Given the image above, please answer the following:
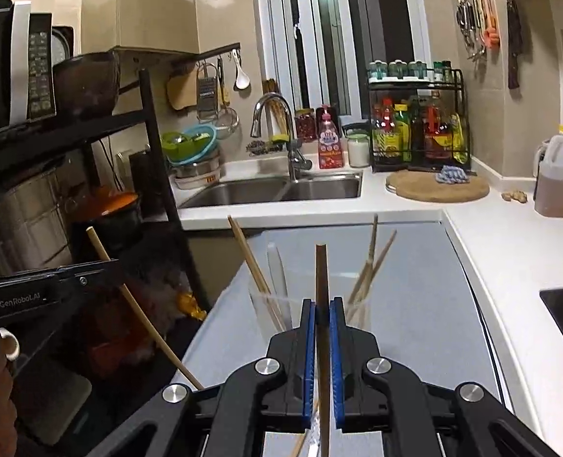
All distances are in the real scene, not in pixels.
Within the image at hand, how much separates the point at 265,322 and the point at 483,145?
956 millimetres

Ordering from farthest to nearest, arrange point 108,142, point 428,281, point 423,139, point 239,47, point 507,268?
point 239,47, point 423,139, point 108,142, point 428,281, point 507,268

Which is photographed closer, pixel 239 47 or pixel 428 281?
pixel 428 281

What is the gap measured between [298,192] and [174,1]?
1.077 metres

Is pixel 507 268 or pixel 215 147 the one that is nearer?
pixel 507 268

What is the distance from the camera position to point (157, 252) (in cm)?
85.9

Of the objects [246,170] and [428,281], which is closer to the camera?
[428,281]

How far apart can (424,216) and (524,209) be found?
0.302 meters

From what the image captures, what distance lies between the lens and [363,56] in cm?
117.7

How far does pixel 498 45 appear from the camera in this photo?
570 millimetres

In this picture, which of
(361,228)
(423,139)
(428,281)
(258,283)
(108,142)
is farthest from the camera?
(423,139)

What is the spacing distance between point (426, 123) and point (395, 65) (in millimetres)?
263

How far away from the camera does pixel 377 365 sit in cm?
7.5

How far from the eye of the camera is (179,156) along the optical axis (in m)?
1.246

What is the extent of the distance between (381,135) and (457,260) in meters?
0.681

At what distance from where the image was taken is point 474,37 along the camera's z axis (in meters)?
0.715

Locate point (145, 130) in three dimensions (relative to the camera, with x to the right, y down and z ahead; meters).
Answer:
(-0.648, -0.452, 1.249)

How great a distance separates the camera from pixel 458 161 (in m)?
1.004

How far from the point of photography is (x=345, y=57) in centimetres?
120.7

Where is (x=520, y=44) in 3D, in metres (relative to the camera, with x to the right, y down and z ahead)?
(0.651, -0.543, 0.521)

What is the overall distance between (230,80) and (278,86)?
0.241 m

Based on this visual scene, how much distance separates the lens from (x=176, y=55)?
120.7cm

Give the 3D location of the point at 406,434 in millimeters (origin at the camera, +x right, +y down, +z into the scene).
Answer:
(26, 45, 50)
